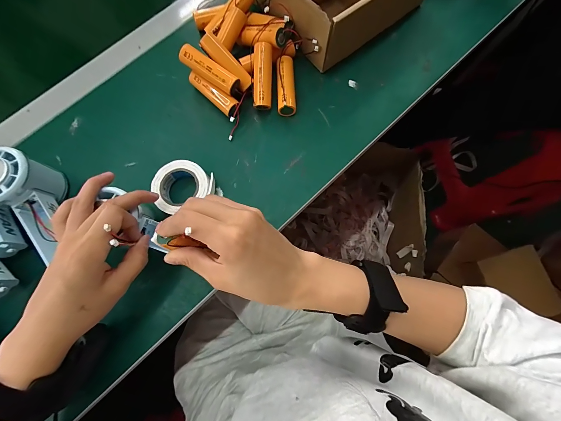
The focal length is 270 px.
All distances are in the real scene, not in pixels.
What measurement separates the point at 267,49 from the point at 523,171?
0.718m

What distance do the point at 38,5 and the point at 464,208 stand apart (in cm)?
142.1

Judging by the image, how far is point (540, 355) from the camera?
0.614ft

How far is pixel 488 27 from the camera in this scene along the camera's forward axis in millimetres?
359

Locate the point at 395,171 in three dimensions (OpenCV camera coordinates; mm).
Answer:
(399, -134, 922)

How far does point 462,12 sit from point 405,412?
1.576 feet

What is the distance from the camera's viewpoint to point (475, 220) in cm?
90.3

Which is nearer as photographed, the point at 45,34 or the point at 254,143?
the point at 254,143

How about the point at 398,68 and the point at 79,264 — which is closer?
the point at 79,264

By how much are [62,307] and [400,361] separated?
0.905ft

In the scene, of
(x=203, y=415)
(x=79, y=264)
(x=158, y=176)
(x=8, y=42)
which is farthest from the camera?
(x=8, y=42)

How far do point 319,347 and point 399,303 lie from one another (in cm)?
16.8

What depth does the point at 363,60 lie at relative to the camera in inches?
13.88

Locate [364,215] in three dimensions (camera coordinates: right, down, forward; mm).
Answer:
(273, 18, 868)

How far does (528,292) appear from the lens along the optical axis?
0.733 m

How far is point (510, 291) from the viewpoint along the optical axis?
0.741m

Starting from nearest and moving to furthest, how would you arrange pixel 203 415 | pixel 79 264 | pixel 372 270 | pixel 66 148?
1. pixel 79 264
2. pixel 372 270
3. pixel 66 148
4. pixel 203 415

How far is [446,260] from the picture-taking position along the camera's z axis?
0.845 meters

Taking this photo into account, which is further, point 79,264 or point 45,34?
point 45,34

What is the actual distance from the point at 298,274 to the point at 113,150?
295 millimetres

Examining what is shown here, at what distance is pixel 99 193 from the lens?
9.62 inches

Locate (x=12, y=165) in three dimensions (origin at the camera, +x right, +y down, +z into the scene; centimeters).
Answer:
(-25.8, -4.3, 25.6)

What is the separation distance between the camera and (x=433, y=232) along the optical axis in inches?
41.88
